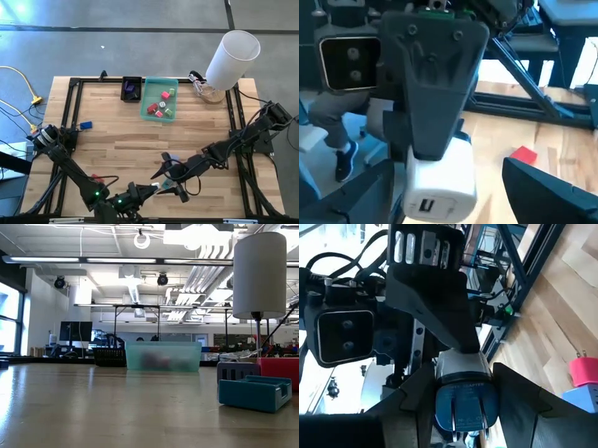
Which direction along each gripper axis, and how far, to get the fingertips on the white charger block located at <437, 180>? Report lengths in centimeters. Round it.
left: 1 / down: 0 / back: 1
